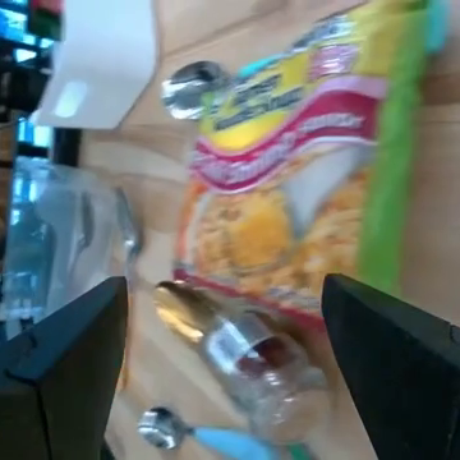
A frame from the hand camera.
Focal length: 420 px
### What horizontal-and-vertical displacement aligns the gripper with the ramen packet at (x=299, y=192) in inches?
right: 1.0 inches; up: 0.6 inches

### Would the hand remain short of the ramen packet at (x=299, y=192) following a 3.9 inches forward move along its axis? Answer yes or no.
no

